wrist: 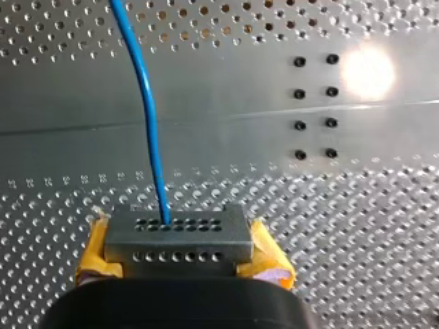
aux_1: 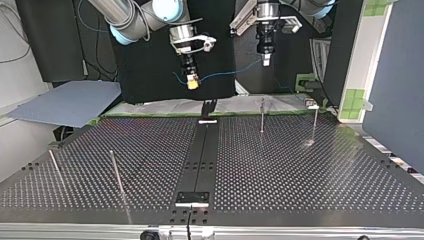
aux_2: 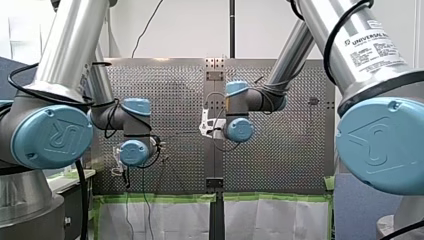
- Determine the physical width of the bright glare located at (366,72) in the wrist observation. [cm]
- about 5.5 cm
